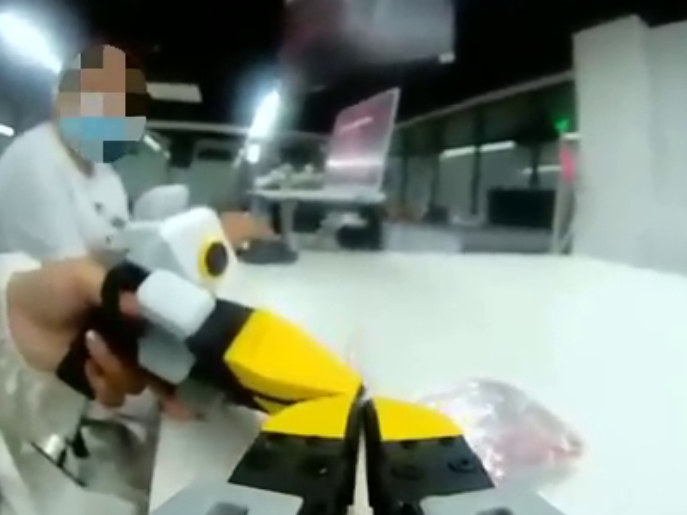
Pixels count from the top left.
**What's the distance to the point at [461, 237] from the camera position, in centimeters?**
Looks like 234.9 centimeters.

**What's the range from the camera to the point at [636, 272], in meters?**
0.756 meters, roughly.

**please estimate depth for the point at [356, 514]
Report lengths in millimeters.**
The depth is 111 millimeters.

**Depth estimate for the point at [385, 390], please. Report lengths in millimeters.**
Depth: 215 millimeters.

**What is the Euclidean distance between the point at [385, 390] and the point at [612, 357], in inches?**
I'd say 8.3 inches.

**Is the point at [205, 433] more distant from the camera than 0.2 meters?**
no

